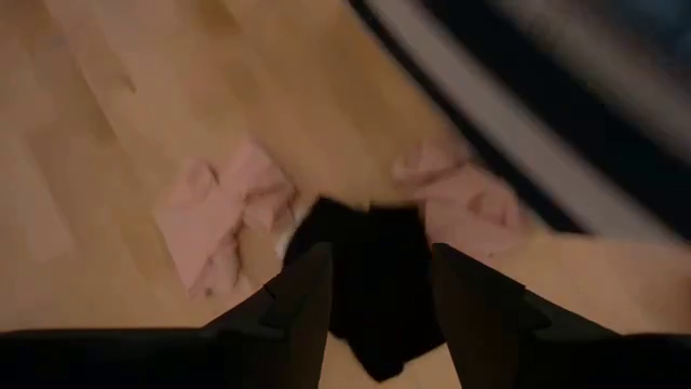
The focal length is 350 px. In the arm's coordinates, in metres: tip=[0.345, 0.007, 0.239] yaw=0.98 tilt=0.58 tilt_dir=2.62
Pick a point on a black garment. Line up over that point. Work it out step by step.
Black garment: at (367, 269)
Spot straight below the gripper: (369, 268)
Offset right in the picture ≈ -0.002 m
Offset up in the picture ≈ -0.001 m
Picture right, in the arm's axes = (cos(yaw), sin(yaw)) = (cos(0.98), sin(0.98)) = (0.557, 0.830)
Picture up, in the arm's axes = (-sin(yaw), cos(yaw)) = (-0.830, 0.557)
Move = offset right × picture right + offset up × picture up = -0.002 × (0.557, 0.830) + (-0.001) × (-0.830, 0.557) = (0.000, -0.002) m
New position = tip + move = (0.345, 0.007) + (0.000, -0.002) = (0.345, 0.005) m
Distance to move = √(0.000² + (-0.002)²) = 0.002 m
Already lined up (within 0.02 m)? 0.002 < 0.02, so yes
